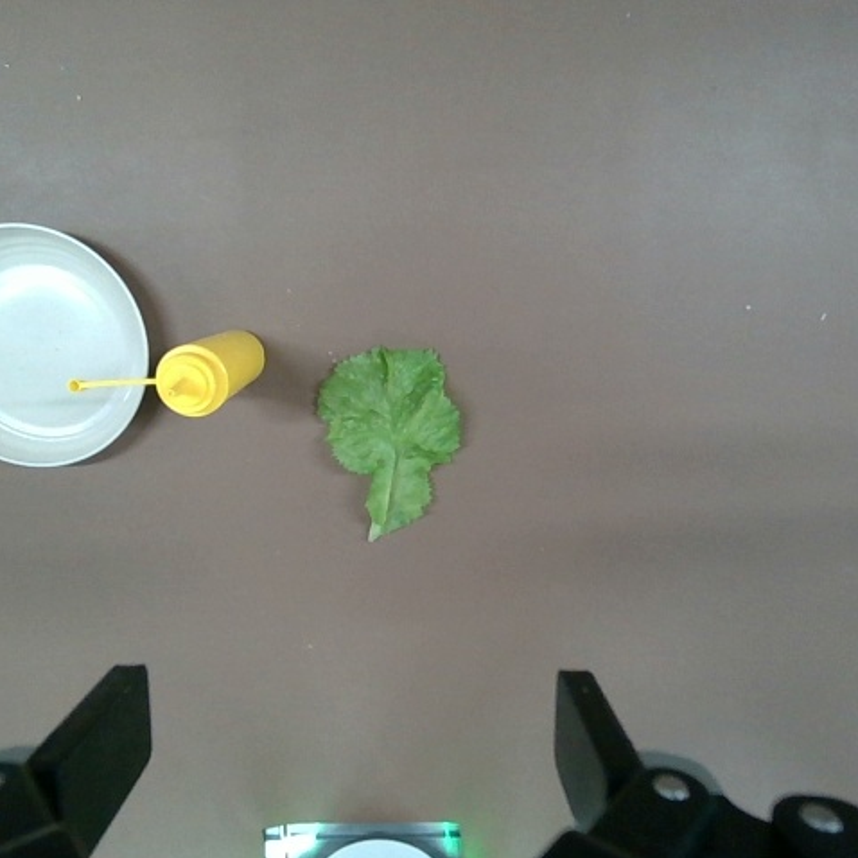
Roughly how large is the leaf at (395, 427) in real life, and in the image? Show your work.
Physical size ≈ 14.1 cm
Edge pixels: (364, 353), (428, 503)
Apparent size = √((428 − 364)² + (503 − 353)²) = 163 px
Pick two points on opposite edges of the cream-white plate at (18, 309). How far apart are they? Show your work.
Physical size ≈ 19.8 cm
Edge pixels: (26, 225), (26, 465)
Apparent size = 465 − 225 = 240 px
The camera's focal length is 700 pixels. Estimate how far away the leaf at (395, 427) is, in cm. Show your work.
Distance from the camera = focal length × physical size / apparent size = 700 × 14.1 / 163 = 60.6 cm
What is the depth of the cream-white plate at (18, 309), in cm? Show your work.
Distance from the camera = focal length × physical size / apparent size = 700 × 19.8 / 240 = 57.8 cm
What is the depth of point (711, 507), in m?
0.617
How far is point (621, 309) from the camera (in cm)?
58.0
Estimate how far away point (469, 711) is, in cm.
66.2
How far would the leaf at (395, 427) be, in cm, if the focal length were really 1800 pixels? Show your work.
Distance from the camera = focal length × physical size / apparent size = 1800 × 14.1 / 163 = 155.7 cm
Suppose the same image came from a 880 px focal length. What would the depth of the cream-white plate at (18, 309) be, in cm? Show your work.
Distance from the camera = focal length × physical size / apparent size = 880 × 19.8 / 240 = 72.6 cm
